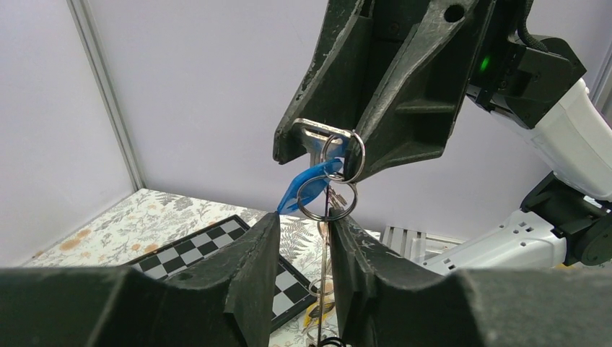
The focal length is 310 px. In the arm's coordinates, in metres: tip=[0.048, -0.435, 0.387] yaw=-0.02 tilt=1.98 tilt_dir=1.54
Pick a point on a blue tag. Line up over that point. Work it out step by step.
Blue tag: pixel (330, 166)
Going straight down, the gripper lands at: (302, 215)
Error right in the image ≈ 0.012 m
Error up in the image ≈ -0.026 m, ignoring height (the point only appears above the landing spot because of the viewpoint)
Image right, in the arm's axes = (cos(yaw), sin(yaw)) = (cos(-0.02), sin(-0.02)) = (1.000, -0.020)
Image up, in the arm's axes = (-sin(yaw), cos(yaw)) = (0.020, 1.000)
Move = error right × image right + error up × image up = 0.012 × (1.000, -0.020) + (-0.026) × (0.020, 1.000) = (0.011, -0.026) m
New position = tip + move = (0.048, -0.435) + (0.011, -0.026) = (0.059, -0.461) m
Length of the move = √(0.011² + (-0.026)²) = 0.028 m
Lined up to begin with (within 0.02 m)? 0.028 ≥ 0.02, so no
